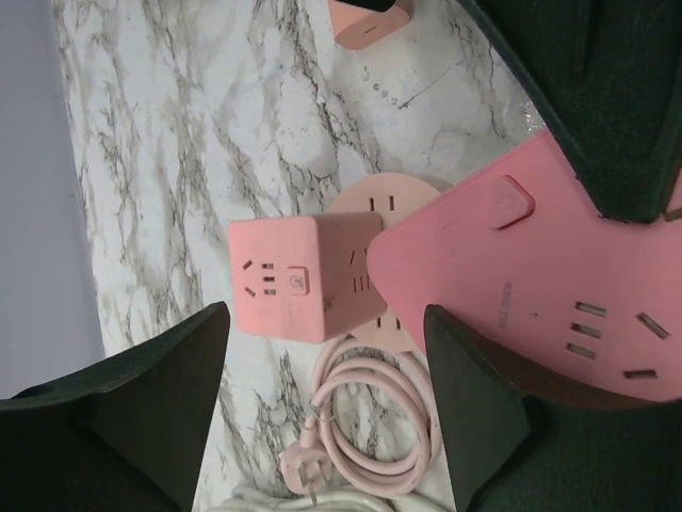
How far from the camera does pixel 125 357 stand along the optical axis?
0.095m

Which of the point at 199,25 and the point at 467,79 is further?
the point at 199,25

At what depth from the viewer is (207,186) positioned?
1.201ft

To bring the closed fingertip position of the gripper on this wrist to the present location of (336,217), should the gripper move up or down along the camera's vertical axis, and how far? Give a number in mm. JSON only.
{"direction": "up", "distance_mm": 39}

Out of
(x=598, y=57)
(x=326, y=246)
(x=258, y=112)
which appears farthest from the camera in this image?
(x=258, y=112)

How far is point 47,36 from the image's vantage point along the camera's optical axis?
1.696ft

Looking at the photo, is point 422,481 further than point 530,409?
Yes

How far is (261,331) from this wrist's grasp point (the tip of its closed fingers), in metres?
0.073

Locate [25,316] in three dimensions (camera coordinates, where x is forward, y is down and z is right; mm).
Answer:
(478, 64, -370)

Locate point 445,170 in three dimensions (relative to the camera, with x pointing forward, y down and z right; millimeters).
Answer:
(237, -52, 58)

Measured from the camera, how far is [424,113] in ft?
0.792

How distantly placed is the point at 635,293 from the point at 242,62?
1.032ft

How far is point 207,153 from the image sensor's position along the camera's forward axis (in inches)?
14.21

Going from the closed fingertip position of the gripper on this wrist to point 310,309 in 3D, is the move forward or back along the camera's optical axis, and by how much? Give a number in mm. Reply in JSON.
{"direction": "forward", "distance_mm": 42}

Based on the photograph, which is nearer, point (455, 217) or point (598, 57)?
point (598, 57)

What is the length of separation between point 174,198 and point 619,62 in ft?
1.245

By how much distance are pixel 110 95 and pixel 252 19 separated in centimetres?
23.0

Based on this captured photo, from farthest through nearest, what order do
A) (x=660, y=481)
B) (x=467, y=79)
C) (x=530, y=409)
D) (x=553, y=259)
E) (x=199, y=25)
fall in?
1. (x=199, y=25)
2. (x=467, y=79)
3. (x=553, y=259)
4. (x=530, y=409)
5. (x=660, y=481)

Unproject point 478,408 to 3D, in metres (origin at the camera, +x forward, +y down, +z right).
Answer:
(0.091, 0.032, 0.029)

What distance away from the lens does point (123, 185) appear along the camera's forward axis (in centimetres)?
45.3

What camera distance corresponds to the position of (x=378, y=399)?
0.926ft

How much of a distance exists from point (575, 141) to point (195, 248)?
0.344 meters

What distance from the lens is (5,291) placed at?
466 mm

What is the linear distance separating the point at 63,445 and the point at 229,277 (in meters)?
0.305

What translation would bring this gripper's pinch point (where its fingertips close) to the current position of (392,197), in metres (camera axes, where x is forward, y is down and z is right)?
(0.077, -0.053, 0.033)

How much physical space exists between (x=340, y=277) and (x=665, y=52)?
140 millimetres

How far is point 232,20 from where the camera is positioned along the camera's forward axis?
0.326m
